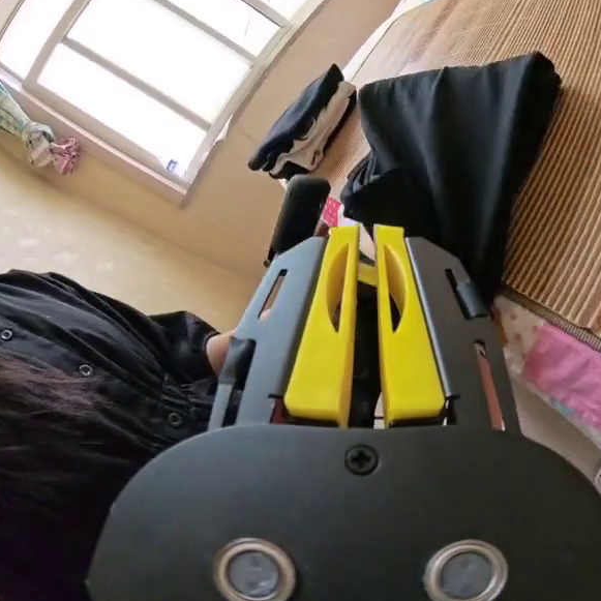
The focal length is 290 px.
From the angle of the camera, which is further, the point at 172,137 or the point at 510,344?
the point at 172,137

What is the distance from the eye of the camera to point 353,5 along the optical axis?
113.1 cm

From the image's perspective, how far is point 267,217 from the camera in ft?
5.948

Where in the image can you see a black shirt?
(74, 368)

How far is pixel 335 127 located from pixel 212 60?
4.385ft

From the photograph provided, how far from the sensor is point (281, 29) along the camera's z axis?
1312mm

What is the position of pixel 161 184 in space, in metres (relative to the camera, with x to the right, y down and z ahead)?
(-0.883, -0.659, 1.604)

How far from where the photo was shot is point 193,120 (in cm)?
156.6

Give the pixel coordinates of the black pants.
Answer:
[453, 145]

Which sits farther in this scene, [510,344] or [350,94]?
[350,94]

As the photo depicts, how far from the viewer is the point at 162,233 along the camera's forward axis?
175.3 centimetres

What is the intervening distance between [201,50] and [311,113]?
1.391 m

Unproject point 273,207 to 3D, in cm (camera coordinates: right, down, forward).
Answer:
(-18.4, -58.2, 178.1)

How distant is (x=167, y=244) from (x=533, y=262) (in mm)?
1911

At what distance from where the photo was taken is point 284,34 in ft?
4.264

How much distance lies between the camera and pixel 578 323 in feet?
0.547

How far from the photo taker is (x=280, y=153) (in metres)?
0.780

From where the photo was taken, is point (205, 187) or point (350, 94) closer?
point (350, 94)

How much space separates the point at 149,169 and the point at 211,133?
18.33 inches
